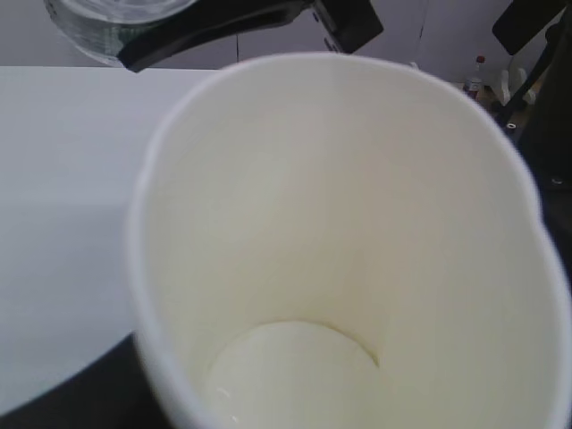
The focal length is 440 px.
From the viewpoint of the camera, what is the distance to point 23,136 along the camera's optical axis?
0.357 m

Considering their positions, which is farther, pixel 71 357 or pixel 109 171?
pixel 109 171

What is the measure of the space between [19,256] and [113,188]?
75 mm

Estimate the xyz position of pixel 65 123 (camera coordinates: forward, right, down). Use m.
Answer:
(0.375, -0.186, -0.064)

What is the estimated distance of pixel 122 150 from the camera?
0.350 meters

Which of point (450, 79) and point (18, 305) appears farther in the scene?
point (450, 79)

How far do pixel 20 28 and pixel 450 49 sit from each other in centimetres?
162.3

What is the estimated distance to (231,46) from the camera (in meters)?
1.541

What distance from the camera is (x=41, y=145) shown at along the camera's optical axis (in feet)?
1.146

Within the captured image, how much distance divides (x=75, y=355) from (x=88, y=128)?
0.708ft

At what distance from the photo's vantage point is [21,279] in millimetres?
250

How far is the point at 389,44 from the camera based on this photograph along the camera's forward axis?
1.830 metres

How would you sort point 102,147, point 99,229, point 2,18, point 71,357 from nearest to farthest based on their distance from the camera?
point 71,357
point 99,229
point 102,147
point 2,18

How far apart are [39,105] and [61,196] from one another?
140 millimetres

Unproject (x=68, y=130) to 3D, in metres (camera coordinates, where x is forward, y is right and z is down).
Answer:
(0.367, -0.180, -0.057)

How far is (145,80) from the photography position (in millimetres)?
445

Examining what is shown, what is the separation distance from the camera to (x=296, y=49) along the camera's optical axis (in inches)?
63.48

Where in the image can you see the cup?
[339, 232]
